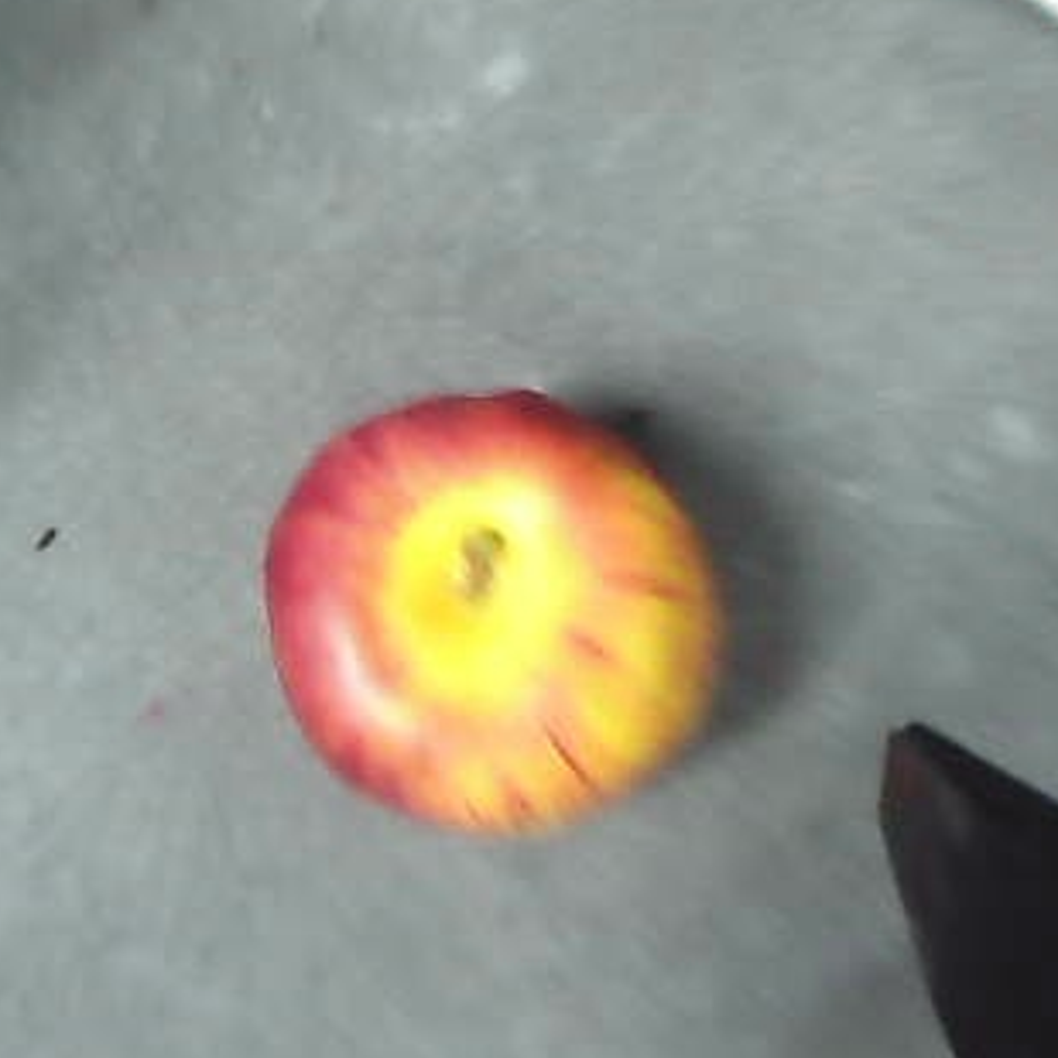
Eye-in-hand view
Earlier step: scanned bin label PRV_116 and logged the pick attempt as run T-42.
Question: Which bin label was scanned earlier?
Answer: The bin label scanned earlier was PRV_116.

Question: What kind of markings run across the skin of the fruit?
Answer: Thin red streaks

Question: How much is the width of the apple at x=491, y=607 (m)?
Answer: 0.071 m or so.

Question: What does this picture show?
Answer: It shows a single apple on a grey surface, with a dark gripper part at the lower right edge.

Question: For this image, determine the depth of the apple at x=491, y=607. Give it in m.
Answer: Close to 0.235 m.

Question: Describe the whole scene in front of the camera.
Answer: A red and yellow apple rests on a plain grey surface, with a soft shadow to its right. A dark, pointed piece, likely a finger of the gripper, comes in from the lower right. There are a few small specks and pale marks on the surface.

